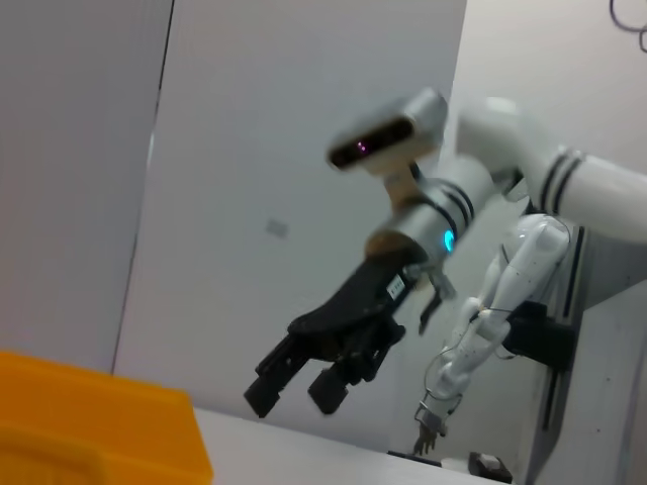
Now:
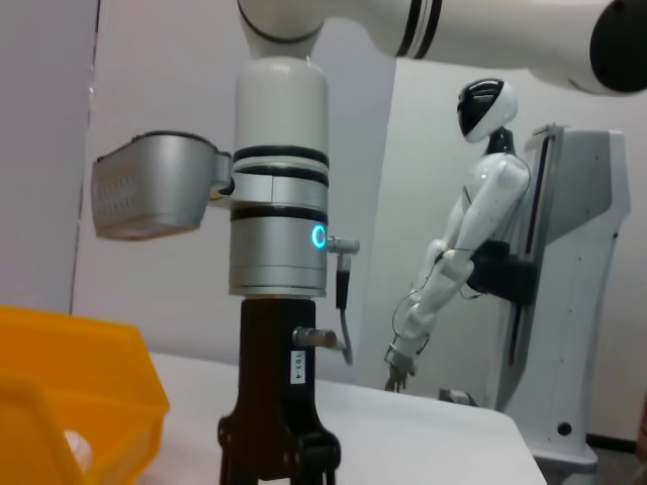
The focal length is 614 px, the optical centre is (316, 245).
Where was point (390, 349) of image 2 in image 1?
[421, 407]
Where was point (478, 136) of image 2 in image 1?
[518, 195]
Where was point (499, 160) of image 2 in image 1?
[539, 221]
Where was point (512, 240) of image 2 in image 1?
[549, 303]
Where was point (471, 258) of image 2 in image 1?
[507, 319]
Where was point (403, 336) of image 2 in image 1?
[435, 395]
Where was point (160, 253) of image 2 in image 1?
[204, 308]
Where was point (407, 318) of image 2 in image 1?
[440, 377]
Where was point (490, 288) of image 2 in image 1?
[526, 351]
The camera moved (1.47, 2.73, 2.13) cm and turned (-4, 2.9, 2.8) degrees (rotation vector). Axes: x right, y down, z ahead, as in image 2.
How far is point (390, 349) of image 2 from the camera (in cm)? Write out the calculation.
In image 1: (421, 407)
Lens distortion: small
With the camera's turn undone = (421, 407) rotated by (4, -2.9, -2.8) degrees = (394, 356)
Disparity in y = 356 - 349 = 7 px, too small to triangulate
Estimated depth: about 208.0 cm
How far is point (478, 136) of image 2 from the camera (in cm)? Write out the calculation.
In image 1: (518, 195)
Lens distortion: small
With the camera's turn undone = (518, 195) rotated by (4, -2.9, -2.8) degrees = (482, 144)
Disparity in y = 144 - 136 = 8 px, too small to triangulate
Estimated depth: about 207.5 cm
